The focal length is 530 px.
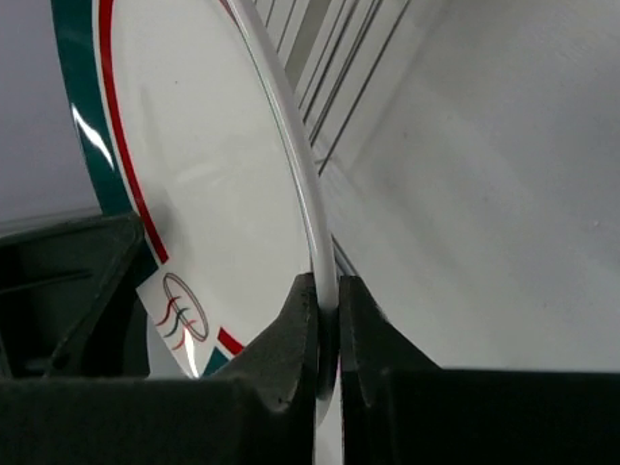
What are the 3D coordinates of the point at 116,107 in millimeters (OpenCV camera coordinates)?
(-87, -56, 240)

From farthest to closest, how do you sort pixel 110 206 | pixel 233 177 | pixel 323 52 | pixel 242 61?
pixel 323 52
pixel 110 206
pixel 233 177
pixel 242 61

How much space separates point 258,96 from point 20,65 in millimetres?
609

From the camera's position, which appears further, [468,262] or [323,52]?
[323,52]

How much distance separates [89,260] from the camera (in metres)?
0.248

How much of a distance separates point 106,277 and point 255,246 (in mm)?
91

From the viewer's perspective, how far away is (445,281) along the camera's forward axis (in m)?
0.393

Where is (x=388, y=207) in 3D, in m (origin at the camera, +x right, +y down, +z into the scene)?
(0.064, -0.021, 0.431)

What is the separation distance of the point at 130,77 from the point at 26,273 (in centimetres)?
10.8

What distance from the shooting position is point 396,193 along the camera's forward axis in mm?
419

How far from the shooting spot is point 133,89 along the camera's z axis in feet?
0.733

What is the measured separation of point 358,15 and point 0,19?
0.427 m

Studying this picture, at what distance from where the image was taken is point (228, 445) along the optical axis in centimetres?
3.5

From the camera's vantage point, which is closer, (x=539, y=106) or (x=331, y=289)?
(x=331, y=289)

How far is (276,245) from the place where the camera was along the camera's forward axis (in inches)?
7.13

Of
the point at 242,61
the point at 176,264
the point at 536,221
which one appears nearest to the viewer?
the point at 242,61

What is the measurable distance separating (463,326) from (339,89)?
0.219m

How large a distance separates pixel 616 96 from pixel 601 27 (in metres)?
0.036

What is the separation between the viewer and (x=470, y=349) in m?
0.384

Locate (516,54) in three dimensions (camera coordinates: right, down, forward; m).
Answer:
(0.122, -0.104, 0.301)

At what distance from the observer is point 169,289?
25.8 centimetres

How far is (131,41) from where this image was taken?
0.206 metres

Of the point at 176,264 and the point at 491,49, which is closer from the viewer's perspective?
the point at 176,264
